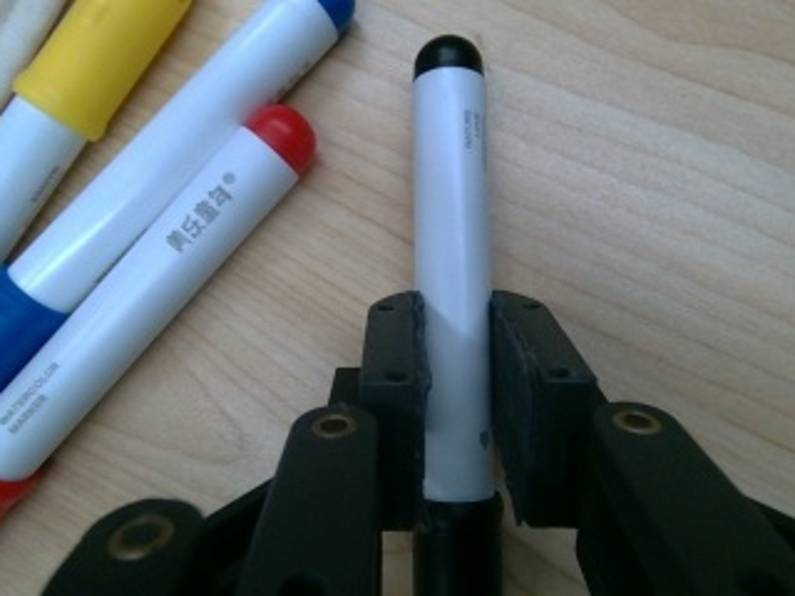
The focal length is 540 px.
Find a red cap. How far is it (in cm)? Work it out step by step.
Pixel: (284, 130)
Edge pixels: (260, 109), (312, 155)
Size in the image = √((312 − 260)² + (155 − 109)²) = 69 px
True size ≈ 1.4 cm
Distance from the camera = focal length × true size ÷ size in the image = 540 × 1.4 ÷ 69 = 11.0 cm
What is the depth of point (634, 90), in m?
0.117
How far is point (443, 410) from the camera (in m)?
0.085
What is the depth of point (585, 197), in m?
0.115
